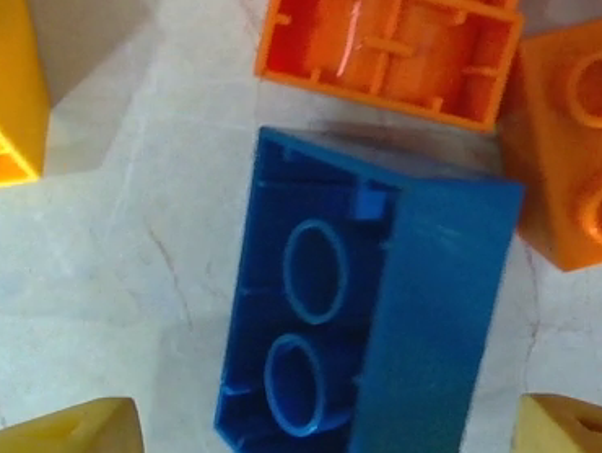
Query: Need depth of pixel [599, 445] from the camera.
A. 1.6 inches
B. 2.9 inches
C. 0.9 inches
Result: B
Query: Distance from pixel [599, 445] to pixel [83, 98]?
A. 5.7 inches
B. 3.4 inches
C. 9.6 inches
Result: B
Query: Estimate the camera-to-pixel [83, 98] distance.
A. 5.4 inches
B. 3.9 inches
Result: B
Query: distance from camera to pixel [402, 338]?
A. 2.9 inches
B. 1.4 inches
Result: A
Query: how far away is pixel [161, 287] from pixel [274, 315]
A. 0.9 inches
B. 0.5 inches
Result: A
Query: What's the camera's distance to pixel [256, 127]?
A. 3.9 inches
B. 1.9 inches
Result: A
